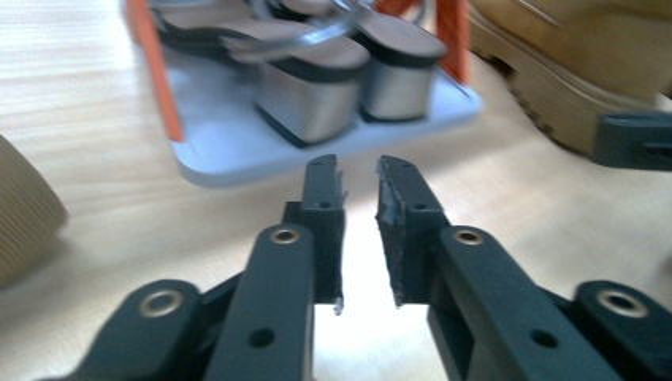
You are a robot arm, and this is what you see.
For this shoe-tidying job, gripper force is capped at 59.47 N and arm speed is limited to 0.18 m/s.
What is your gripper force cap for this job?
My gripper force is capped at 59.47 N.
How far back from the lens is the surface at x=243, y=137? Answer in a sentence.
The surface at x=243, y=137 appears at a camera distance of 20.9cm.
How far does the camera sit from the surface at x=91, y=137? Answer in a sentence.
Along the camera's viewing axis, the surface at x=91, y=137 is 19.8cm out.
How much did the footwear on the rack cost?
I can't tell from the photo
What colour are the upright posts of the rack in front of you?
The upright posts are orange.
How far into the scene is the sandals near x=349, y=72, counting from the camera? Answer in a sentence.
In this image, the depth of the sandals near x=349, y=72 is roughly 18.3cm.
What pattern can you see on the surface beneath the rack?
A pale wood-grain pattern
